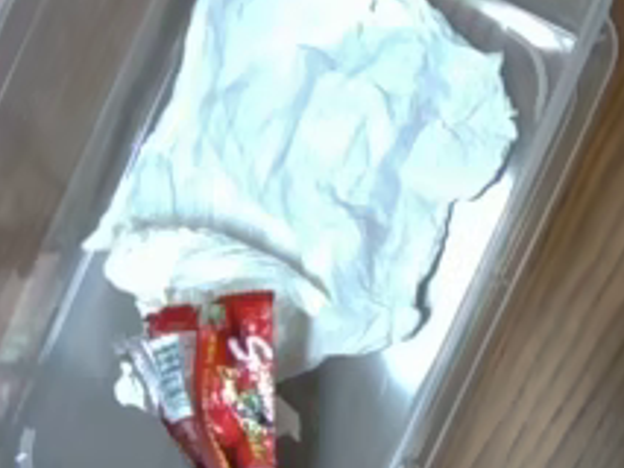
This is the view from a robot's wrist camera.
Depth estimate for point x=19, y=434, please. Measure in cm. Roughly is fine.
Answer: 45 cm
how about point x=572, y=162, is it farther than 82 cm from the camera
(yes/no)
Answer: no
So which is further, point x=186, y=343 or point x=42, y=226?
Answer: point x=42, y=226
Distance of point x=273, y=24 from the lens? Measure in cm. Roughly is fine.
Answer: 40 cm
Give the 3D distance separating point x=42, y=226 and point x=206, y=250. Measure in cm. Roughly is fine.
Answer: 9 cm
